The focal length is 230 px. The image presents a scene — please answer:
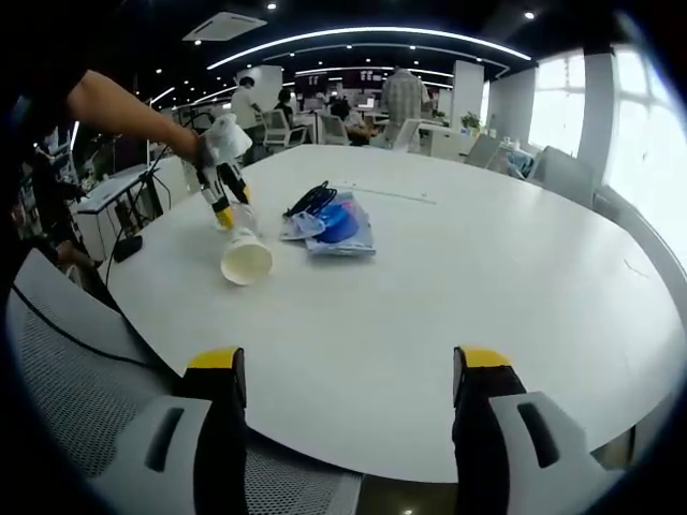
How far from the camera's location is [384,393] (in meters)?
0.19

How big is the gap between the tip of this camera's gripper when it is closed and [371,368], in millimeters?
109

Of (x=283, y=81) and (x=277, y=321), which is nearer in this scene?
(x=277, y=321)

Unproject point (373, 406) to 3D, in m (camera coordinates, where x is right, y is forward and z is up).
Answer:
(0.024, 0.180, -0.146)

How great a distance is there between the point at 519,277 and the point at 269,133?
3.23 metres

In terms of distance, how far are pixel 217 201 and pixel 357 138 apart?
2.35 m

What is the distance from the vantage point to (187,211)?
0.52 m

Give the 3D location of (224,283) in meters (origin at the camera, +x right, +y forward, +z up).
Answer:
(-0.189, 0.310, -0.047)

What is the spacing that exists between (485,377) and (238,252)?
30.8cm

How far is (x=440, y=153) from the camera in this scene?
8.868 ft

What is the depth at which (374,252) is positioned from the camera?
35.5 cm

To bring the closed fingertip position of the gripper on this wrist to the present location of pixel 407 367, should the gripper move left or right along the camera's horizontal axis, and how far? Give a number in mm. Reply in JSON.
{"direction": "right", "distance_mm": 52}

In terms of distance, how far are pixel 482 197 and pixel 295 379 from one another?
0.68 m

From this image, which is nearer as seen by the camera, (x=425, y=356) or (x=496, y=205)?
(x=425, y=356)

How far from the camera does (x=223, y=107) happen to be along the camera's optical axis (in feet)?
13.91

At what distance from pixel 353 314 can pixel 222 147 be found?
1.014 feet

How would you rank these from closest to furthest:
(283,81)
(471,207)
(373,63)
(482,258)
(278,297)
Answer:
(278,297)
(482,258)
(471,207)
(373,63)
(283,81)

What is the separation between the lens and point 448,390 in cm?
18.6

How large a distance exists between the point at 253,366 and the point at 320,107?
3733 millimetres

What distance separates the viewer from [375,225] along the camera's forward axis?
445 mm

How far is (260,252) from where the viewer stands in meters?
0.31

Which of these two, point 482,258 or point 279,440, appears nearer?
point 279,440

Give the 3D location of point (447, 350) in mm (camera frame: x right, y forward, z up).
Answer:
(114, 226, -112)

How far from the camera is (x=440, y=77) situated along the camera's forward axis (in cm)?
394.7

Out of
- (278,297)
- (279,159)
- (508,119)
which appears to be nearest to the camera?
(278,297)

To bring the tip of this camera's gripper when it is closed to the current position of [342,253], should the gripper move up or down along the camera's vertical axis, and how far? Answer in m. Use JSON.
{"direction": "up", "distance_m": 0.054}

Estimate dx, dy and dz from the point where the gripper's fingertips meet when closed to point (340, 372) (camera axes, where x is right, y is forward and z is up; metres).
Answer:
(-0.019, 0.083, -0.068)
